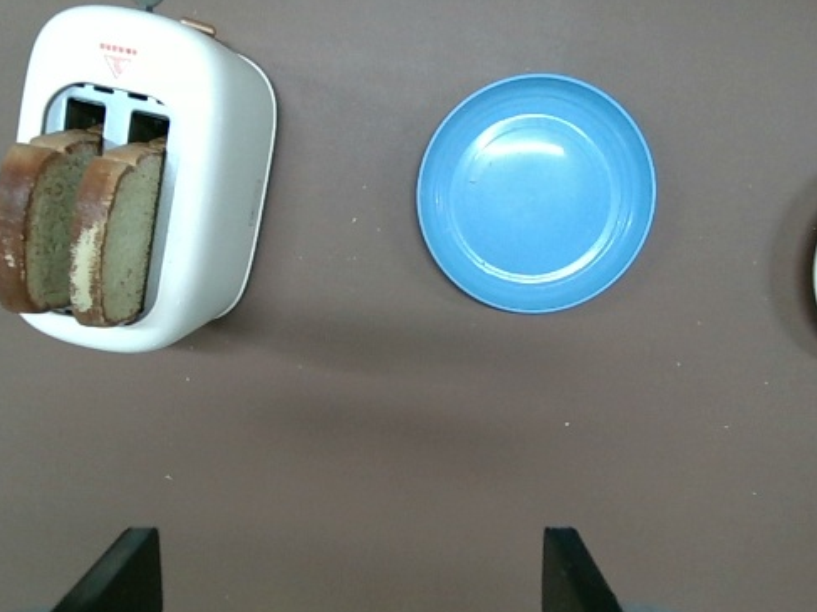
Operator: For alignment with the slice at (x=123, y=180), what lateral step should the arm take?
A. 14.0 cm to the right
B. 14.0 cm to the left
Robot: B
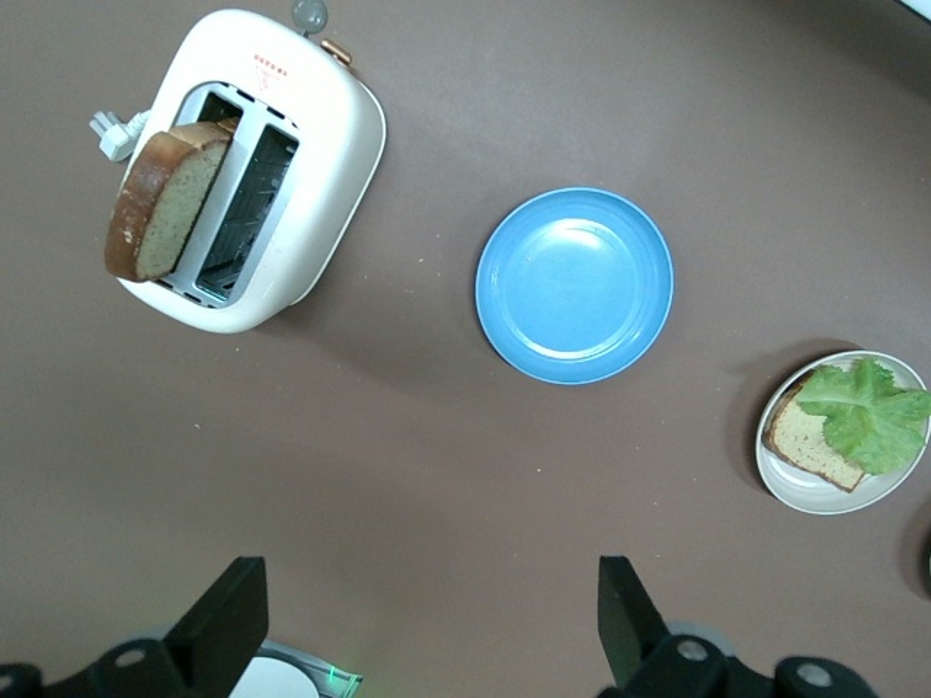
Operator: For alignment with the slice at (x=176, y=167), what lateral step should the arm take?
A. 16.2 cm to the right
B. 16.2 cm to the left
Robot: B
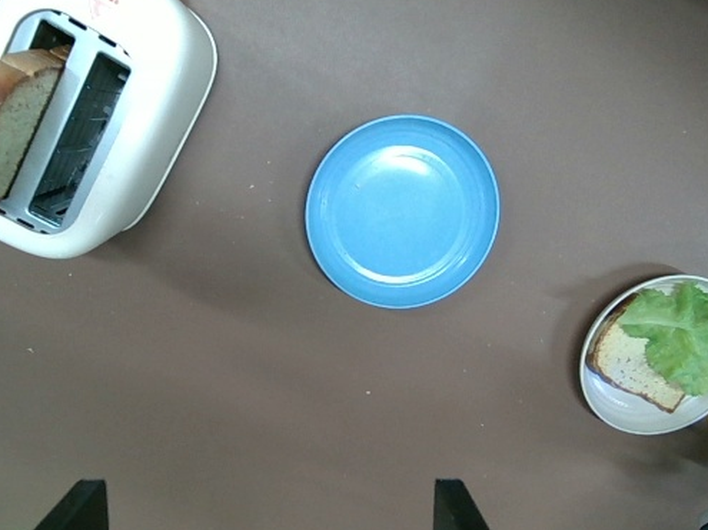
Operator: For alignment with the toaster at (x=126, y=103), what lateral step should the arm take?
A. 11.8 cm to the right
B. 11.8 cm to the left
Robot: B
